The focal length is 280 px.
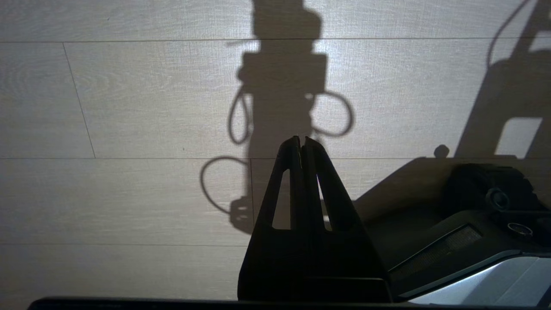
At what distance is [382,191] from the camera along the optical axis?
0.540 m

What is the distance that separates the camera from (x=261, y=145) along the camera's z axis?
0.508m

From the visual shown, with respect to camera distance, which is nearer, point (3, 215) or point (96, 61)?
point (96, 61)

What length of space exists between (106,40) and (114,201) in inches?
12.18

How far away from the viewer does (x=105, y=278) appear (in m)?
0.656

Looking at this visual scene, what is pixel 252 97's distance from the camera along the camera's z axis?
1.558 feet

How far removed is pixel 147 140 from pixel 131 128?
0.034 meters

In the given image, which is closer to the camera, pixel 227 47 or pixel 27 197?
pixel 227 47

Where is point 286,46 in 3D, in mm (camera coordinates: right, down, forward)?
(13, -176, 442)

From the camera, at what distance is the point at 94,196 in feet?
1.857

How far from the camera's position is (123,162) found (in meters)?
0.532

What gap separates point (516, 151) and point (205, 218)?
0.596m

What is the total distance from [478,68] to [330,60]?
23.6 centimetres

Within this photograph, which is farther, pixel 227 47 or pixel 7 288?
pixel 7 288

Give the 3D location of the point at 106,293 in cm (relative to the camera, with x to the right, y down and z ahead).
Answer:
(-41.6, 33.1, 67.3)

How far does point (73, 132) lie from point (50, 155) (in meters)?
0.078

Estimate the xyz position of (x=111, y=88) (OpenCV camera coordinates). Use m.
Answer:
(-0.286, -0.119, 0.477)

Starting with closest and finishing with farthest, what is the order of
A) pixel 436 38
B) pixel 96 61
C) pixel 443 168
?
pixel 436 38
pixel 96 61
pixel 443 168

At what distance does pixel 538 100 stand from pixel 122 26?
689 millimetres

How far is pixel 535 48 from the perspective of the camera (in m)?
0.432

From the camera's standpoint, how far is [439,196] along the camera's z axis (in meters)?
0.539

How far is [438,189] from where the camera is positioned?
1.749 ft

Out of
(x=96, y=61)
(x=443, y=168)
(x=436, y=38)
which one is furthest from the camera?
(x=443, y=168)
